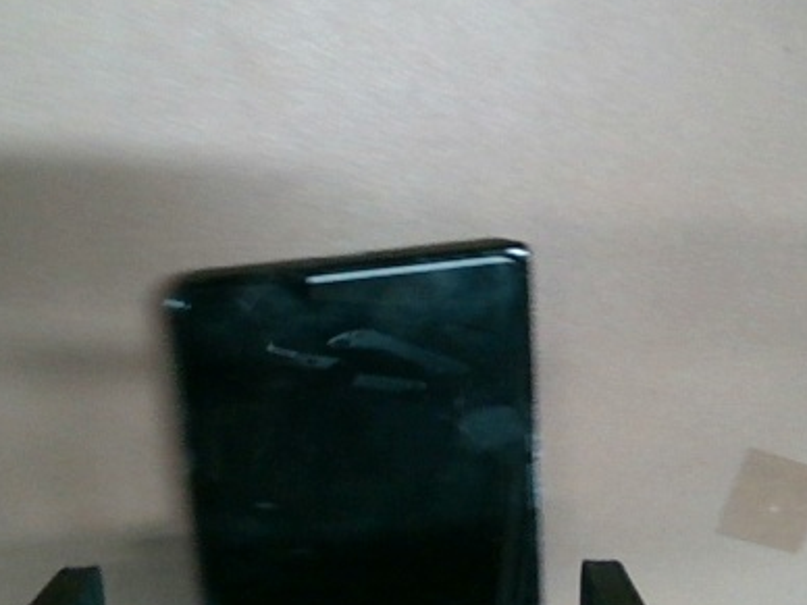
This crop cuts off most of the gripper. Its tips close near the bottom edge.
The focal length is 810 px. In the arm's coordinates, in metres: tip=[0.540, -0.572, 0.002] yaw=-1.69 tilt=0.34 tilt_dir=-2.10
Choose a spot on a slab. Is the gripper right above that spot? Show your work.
Slab: pixel (352, 456)
Where the gripper would land: (345, 576)
Gap right in the picture: about 0.003 m
Gap up in the picture: about 0.026 m
Picture right, in the arm's axes = (cos(yaw), sin(yaw)) = (cos(-1.69), sin(-1.69)) = (-0.119, -0.993)
Picture up, in the arm's axes = (-sin(yaw), cos(yaw)) = (0.993, -0.119)
Move = gap right * picture right + gap up * picture up = 0.003 * (-0.119, -0.993) + 0.026 * (0.993, -0.119) = (0.025, -0.006) m
Target = tip + move = (0.540, -0.572) + (0.025, -0.006) = (0.565, -0.578) m
Length of the move = sqrt(0.025^2 + (-0.006)^2) = 0.026 m
Lined up (within 0.02 m)? 0.026 >= 0.02, so no
